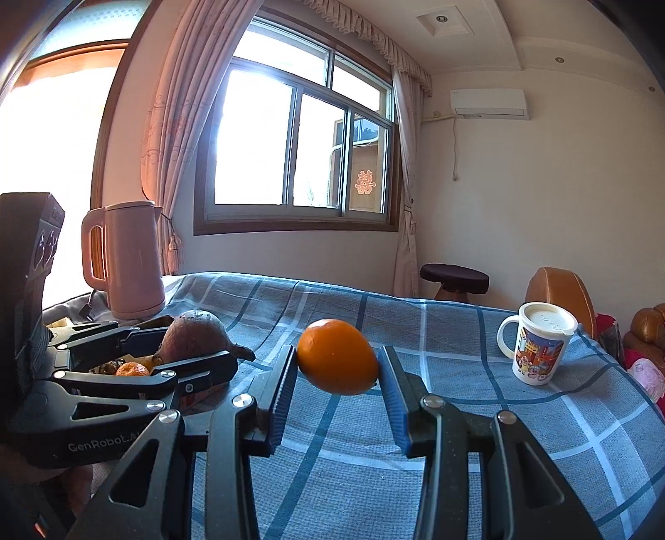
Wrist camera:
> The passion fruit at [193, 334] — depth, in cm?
13.2 centimetres.
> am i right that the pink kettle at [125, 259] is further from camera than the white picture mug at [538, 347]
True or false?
True
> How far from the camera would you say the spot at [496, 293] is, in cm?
Around 207.9 centimetres.
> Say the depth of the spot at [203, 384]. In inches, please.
Roughly 4.6 inches from the viewpoint.
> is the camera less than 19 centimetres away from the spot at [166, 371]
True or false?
True
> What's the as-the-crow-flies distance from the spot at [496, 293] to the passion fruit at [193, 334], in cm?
It's about 252.6 centimetres.
